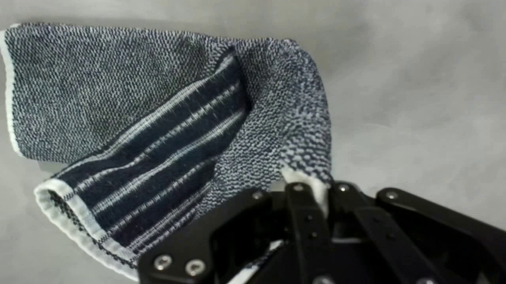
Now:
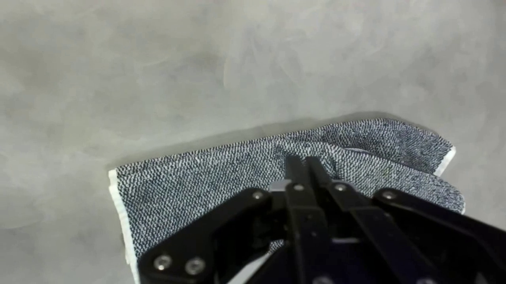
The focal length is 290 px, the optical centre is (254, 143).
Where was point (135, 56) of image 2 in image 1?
out of view
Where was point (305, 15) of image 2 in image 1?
out of view
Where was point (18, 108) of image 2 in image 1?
out of view
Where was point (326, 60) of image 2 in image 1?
out of view
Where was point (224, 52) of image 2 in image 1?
out of view
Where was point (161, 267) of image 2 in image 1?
on the gripper
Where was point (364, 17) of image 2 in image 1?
out of view
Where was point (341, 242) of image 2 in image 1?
on the gripper
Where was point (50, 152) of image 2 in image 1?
out of view
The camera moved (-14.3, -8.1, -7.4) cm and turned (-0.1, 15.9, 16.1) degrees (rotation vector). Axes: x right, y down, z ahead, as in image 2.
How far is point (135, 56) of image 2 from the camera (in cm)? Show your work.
Match in image 1: out of view, so can't triangulate
Depth ≈ 27.6 cm
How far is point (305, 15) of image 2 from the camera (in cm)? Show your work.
Match in image 1: out of view, so can't triangulate
Depth ≈ 31.7 cm
